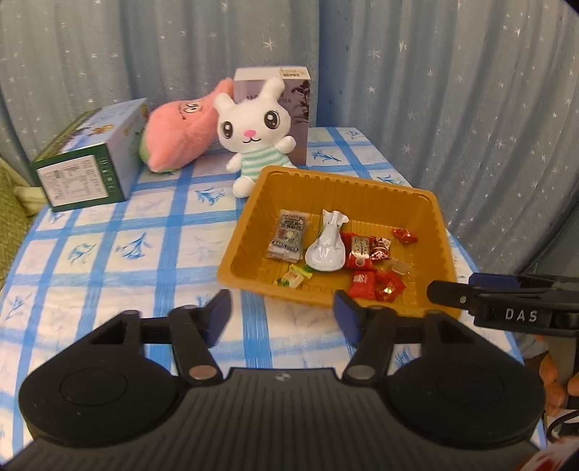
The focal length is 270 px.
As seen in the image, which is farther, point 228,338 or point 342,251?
point 342,251

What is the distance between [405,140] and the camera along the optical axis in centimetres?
69.0

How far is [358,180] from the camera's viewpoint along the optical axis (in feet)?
1.274

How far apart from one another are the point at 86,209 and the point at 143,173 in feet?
0.488

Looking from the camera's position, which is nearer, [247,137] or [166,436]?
[166,436]

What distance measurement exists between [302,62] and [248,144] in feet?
1.045

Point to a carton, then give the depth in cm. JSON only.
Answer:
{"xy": [90, 159], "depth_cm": 37.8}

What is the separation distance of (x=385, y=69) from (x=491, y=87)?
1.160 feet

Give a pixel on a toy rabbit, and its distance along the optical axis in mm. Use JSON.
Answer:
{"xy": [253, 133], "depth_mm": 401}

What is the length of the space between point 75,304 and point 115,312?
7.7 cm

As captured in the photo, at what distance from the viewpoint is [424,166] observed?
71.4 cm

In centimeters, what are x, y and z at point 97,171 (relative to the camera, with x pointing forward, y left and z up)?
(39.7, 33.5, 10.5)

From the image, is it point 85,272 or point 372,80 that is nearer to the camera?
point 85,272

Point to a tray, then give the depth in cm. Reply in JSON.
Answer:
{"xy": [427, 214], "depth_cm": 36.3}

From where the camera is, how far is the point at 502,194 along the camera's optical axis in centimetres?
79.3

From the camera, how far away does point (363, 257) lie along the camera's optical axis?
33.7 centimetres

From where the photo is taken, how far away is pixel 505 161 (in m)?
0.673

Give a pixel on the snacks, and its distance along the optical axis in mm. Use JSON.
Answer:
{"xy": [358, 250], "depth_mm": 341}

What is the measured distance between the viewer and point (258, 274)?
0.349 m

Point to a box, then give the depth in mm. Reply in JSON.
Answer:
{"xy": [289, 91], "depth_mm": 427}

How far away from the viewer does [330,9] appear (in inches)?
19.64

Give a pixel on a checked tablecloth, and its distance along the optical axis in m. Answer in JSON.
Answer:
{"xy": [109, 254], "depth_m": 0.363}

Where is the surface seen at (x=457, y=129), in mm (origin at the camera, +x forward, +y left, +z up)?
(592, -481, 275)
